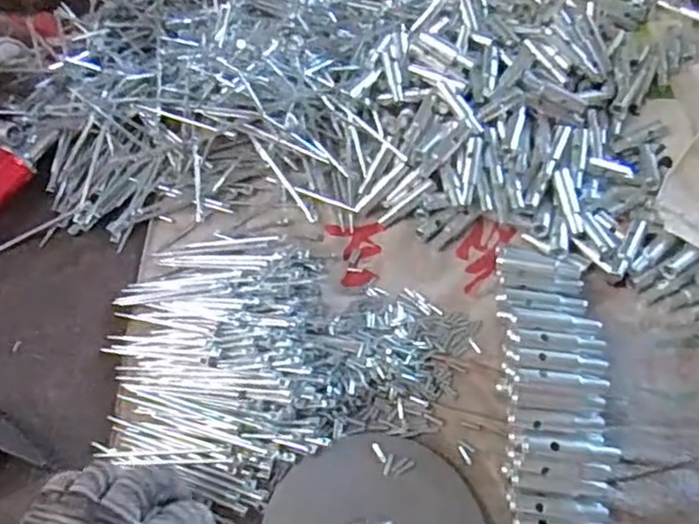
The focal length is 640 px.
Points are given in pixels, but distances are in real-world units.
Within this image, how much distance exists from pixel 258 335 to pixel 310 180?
0.145 meters

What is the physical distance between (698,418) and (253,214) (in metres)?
0.330

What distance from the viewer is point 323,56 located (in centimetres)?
52.6

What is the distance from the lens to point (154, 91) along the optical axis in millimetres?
527

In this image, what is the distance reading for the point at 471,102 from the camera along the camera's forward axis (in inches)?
19.65

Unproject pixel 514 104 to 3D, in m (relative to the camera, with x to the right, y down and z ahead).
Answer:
(0.124, -0.120, 0.492)

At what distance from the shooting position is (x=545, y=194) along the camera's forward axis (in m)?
0.485

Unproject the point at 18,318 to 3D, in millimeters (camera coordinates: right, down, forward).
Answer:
(-239, 40, 455)

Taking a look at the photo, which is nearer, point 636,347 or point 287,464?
point 287,464

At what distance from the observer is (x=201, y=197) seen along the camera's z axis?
0.496m

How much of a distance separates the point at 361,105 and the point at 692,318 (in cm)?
28.1

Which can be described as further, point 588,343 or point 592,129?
point 592,129

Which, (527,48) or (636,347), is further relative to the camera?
(527,48)

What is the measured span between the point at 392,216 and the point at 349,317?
0.292 ft

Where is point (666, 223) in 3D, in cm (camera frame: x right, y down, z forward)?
(21.9, -2.7, 45.5)

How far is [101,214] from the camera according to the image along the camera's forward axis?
495 millimetres

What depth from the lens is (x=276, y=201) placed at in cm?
50.0

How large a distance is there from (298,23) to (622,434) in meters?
0.400

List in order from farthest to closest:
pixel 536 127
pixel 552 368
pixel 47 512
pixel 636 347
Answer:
pixel 536 127 > pixel 636 347 > pixel 552 368 > pixel 47 512

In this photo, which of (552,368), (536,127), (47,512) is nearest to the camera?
(47,512)

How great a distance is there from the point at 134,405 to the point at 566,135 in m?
0.365

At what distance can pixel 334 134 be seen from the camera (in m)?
0.521

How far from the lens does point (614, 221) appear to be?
47.1 cm
